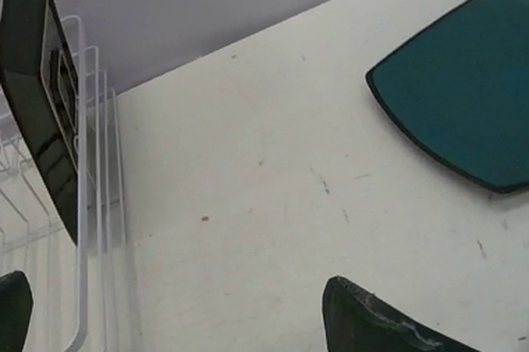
Which way, right or left, must a person slide the teal square plate at pixel (518, 88) in this image to put it in line with the gripper?
left

Would the fingertips undershoot the teal square plate at pixel (518, 88) if the gripper advanced 40 cm? (yes/no)
No.

